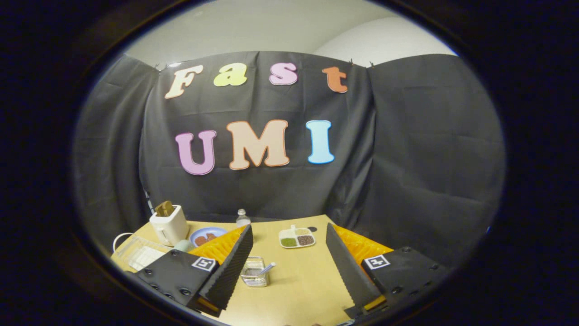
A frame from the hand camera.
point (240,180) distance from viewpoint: 0.88 metres.
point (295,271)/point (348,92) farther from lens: Point (348,92).
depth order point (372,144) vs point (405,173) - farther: Point (372,144).
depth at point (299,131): 0.89 metres.
